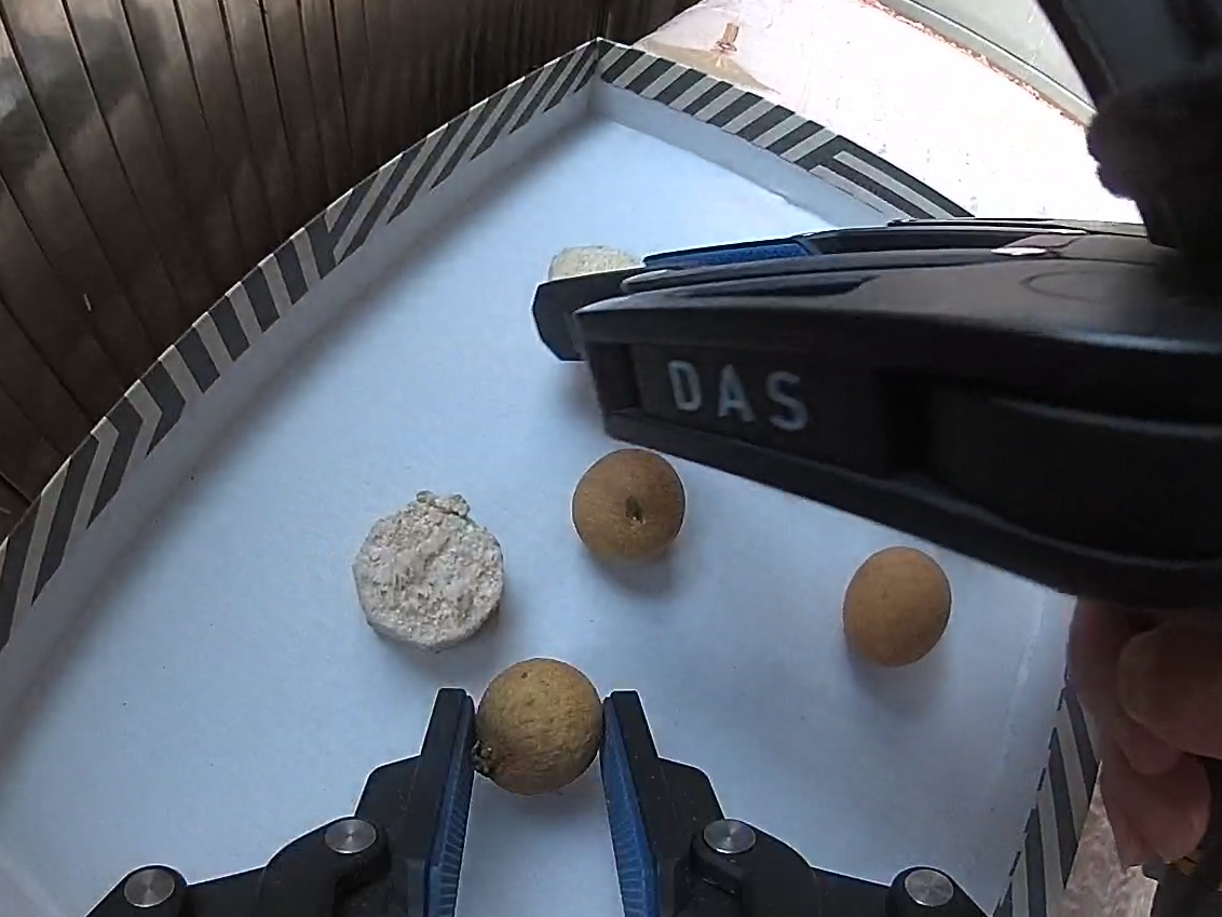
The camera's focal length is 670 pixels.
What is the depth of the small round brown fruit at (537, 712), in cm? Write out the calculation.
Physical size ≈ 2.4 cm
Endpoints: (537, 659), (537, 793)
Size in pixels = 793 - 659 = 134 px
Distance = focal length * physical size / size in pixels = 670 * 2.4 / 134 = 12.0 cm
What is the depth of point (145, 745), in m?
0.128
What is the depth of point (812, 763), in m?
0.137
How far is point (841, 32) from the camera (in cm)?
32.5
